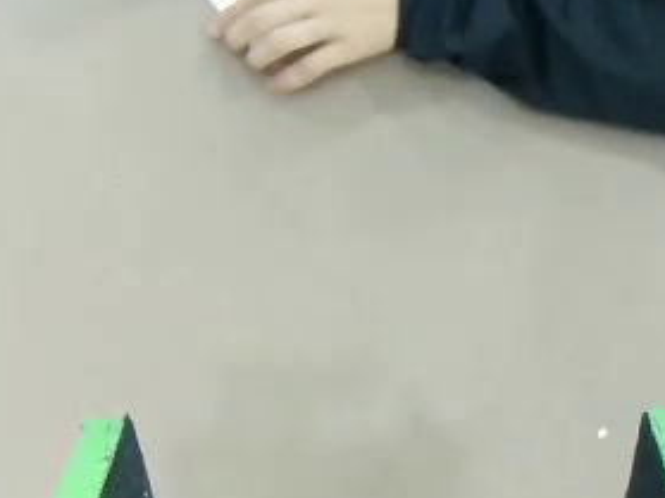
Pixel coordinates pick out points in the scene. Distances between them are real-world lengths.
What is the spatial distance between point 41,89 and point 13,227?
9.6 centimetres

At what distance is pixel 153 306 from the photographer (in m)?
0.535

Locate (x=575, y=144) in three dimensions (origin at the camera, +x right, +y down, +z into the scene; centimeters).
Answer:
(16.2, -7.0, 56.4)

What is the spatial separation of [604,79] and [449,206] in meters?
0.128

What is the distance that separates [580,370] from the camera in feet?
1.736

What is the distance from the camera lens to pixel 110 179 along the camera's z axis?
0.553m

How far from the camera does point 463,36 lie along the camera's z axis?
528mm

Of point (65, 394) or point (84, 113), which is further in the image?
point (84, 113)

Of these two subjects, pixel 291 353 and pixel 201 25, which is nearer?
pixel 291 353

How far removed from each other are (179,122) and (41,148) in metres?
0.096

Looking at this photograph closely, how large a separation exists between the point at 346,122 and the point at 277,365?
163mm

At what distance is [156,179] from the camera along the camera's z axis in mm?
554

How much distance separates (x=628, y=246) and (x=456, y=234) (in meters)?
0.115

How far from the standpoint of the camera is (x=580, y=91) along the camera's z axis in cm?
52.9

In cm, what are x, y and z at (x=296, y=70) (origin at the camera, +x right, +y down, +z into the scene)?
(-2.4, -11.3, 54.7)

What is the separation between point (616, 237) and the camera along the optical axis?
0.550 metres

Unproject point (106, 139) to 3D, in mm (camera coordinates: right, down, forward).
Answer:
(-151, -71, 560)

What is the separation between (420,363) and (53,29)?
33.8 centimetres

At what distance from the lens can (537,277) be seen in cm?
54.3

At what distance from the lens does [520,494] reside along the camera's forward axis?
0.511 metres
